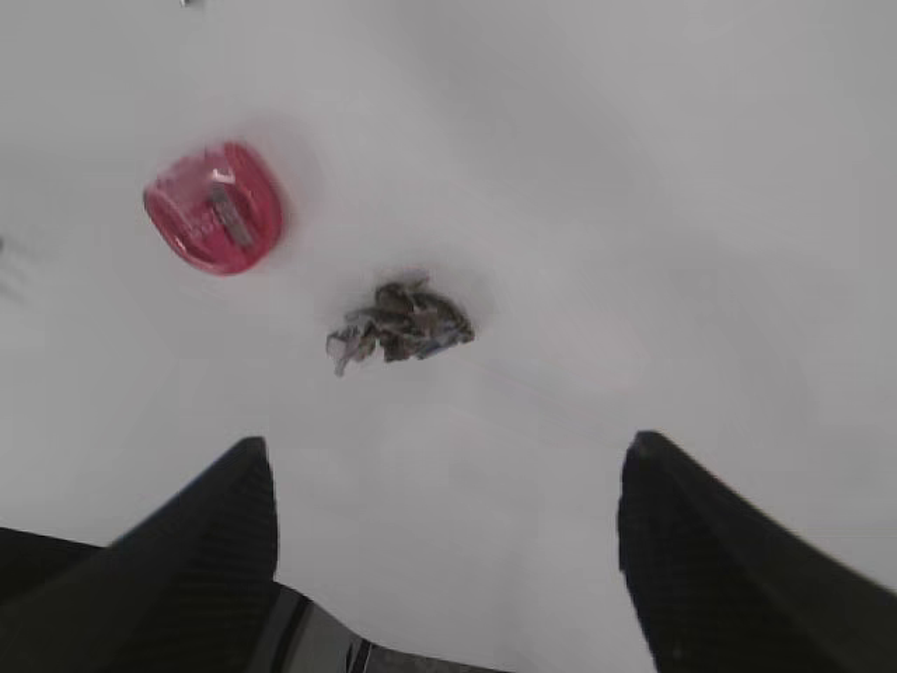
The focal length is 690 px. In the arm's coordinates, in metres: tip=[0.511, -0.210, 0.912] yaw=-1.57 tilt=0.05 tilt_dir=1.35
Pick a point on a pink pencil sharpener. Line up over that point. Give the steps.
Pink pencil sharpener: at (213, 206)
Where the gripper would land: (457, 236)
Gap right in the image ≈ -0.077 m
Gap up in the image ≈ 0.014 m
Image right, in the arm's axes = (cos(yaw), sin(yaw)) = (cos(-1.57), sin(-1.57)) = (0.001, -1.000)
Image up, in the arm's axes = (-sin(yaw), cos(yaw)) = (1.000, 0.001)
Move = gap right × image right + gap up × image up = -0.077 × (0.001, -1.000) + 0.014 × (1.000, 0.001) = (0.014, 0.077) m
Target = tip + move = (0.511, -0.210) + (0.014, 0.077) = (0.525, -0.133) m
Length of the move = √(0.014² + 0.077²) = 0.078 m
Lined up before moving (within 0.02 m)? 0.078 ≥ 0.02, so no
